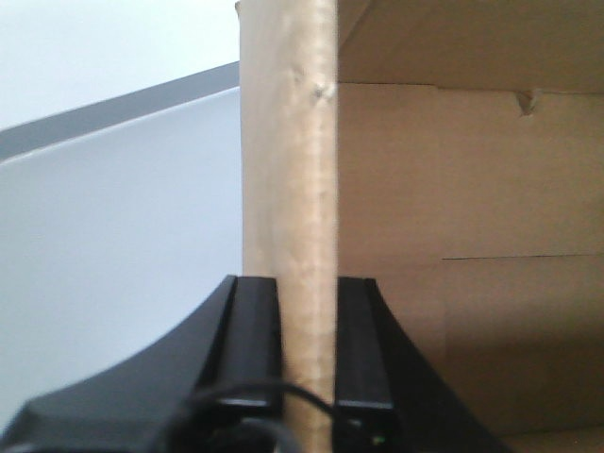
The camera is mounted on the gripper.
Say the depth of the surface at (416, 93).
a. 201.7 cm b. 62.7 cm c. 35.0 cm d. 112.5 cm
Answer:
c
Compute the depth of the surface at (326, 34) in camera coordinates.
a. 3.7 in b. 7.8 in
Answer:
a
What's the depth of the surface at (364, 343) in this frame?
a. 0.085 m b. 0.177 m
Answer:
a
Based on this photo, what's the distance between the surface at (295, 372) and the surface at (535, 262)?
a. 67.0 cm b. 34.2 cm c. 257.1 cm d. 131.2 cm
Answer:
b
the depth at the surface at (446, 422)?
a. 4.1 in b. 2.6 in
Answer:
b
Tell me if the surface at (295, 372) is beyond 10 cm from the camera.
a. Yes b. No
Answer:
b
